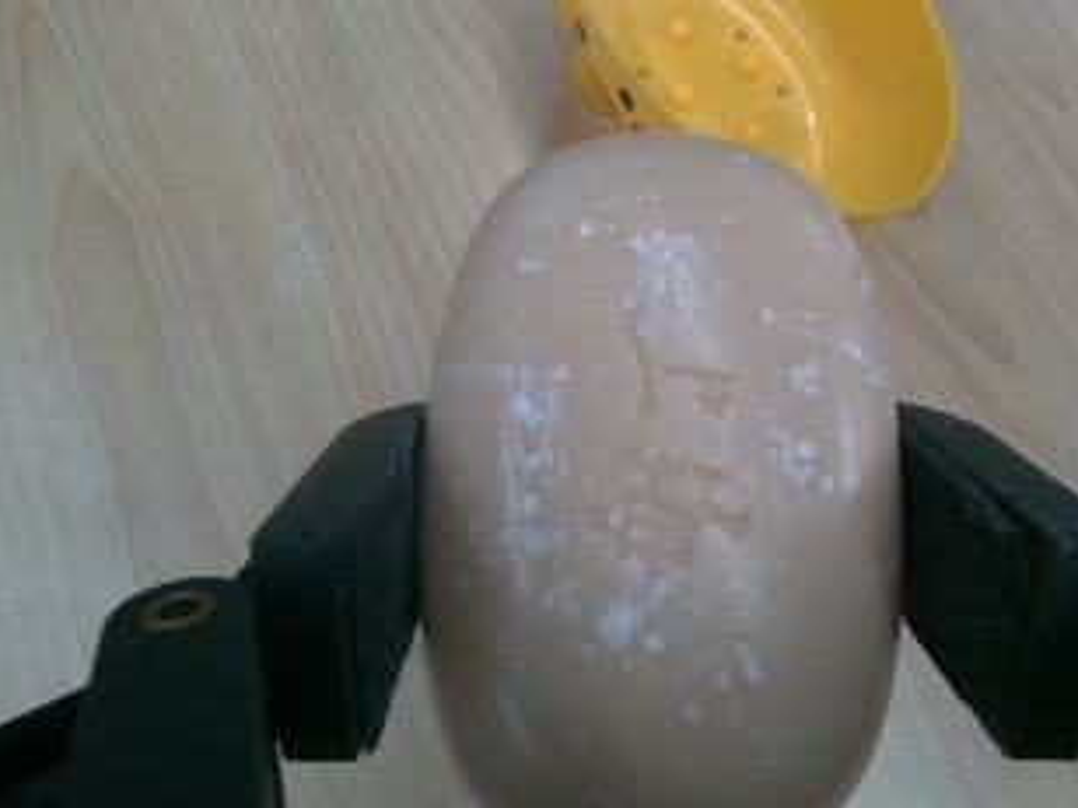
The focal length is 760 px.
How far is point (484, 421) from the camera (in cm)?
8.0
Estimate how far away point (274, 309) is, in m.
0.204
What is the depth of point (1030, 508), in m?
0.070
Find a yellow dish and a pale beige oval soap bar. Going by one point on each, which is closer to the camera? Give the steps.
Yellow dish: pixel (813, 78), depth ≈ 20.2 cm
Pale beige oval soap bar: pixel (659, 515), depth ≈ 7.5 cm
Compare the depths: 7.5 < 20.2
Closer to the camera: pale beige oval soap bar
